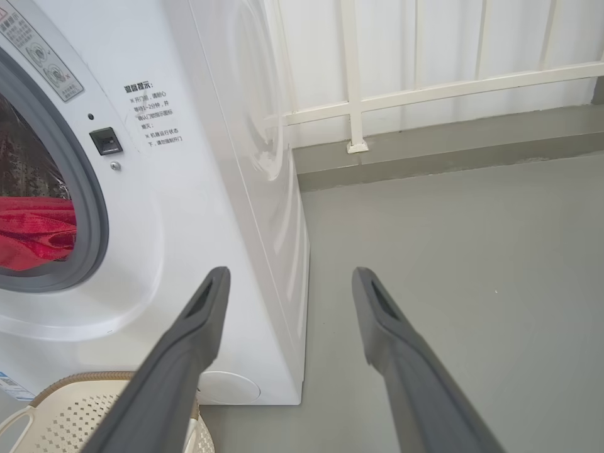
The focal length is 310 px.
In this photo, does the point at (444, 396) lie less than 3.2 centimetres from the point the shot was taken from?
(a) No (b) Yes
a
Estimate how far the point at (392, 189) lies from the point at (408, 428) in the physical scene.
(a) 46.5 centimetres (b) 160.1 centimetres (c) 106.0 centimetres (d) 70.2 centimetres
c
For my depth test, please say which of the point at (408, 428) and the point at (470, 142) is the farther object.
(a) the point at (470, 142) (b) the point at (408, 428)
a
